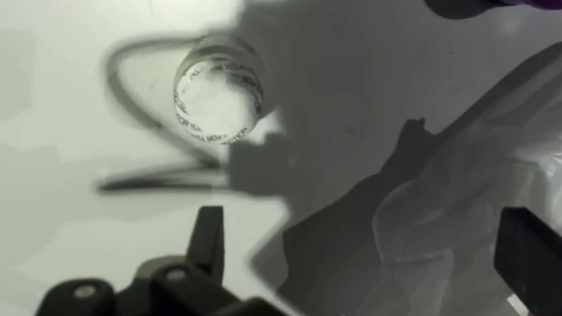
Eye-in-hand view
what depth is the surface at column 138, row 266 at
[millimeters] 347 mm
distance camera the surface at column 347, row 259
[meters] 0.36 m
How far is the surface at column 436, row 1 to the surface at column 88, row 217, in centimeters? 26 cm
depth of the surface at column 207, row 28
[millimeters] 299 mm
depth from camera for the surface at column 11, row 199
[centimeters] 33 cm
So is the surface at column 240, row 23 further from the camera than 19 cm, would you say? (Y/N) Y
